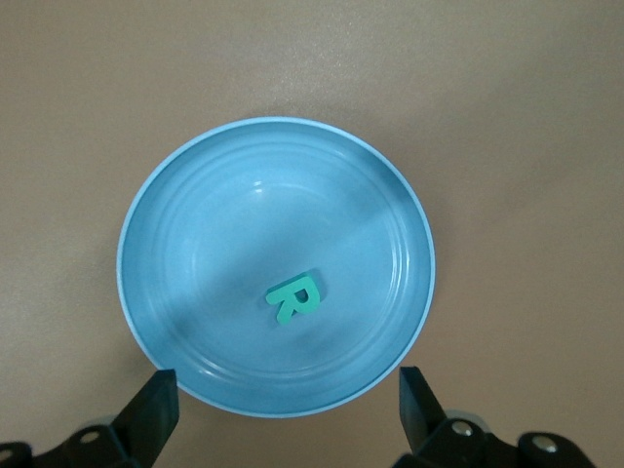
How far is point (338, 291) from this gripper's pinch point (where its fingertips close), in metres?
0.10

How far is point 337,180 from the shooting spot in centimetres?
24.2

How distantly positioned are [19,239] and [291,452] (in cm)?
24.9

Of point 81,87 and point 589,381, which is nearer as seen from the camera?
point 81,87

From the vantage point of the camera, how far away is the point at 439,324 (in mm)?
278

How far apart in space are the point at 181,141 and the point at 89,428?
0.18 metres

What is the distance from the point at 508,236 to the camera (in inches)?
10.45

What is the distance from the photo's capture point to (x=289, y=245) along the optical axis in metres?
0.25

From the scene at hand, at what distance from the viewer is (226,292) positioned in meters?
0.26

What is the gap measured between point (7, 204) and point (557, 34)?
0.37m

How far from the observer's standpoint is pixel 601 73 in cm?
24.3

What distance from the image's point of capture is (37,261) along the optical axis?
0.25m

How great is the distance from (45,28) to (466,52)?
0.25m

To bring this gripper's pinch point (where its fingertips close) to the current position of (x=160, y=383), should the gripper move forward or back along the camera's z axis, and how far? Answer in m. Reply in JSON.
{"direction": "back", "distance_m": 0.029}

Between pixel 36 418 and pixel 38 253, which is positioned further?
pixel 36 418

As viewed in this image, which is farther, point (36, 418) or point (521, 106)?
point (36, 418)

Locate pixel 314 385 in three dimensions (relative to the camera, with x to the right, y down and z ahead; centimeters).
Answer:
(0.0, 10.6, 26.7)

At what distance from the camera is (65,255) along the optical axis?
0.818ft

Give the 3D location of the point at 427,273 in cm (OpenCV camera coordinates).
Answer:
(7.3, 2.4, 24.3)

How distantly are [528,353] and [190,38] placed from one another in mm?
325

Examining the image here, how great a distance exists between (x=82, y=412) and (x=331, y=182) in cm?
24.9

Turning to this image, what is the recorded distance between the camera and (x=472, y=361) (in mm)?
287

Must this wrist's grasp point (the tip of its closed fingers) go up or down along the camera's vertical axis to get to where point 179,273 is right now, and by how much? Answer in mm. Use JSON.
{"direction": "up", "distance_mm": 35}

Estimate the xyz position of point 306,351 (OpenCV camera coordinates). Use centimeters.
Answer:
(-0.5, 8.3, 26.8)

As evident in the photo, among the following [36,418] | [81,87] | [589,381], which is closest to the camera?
[81,87]

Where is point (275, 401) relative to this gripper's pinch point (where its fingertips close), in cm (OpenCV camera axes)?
(-1.6, 5.6, 9.9)

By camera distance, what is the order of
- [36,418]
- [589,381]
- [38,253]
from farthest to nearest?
[589,381] > [36,418] > [38,253]
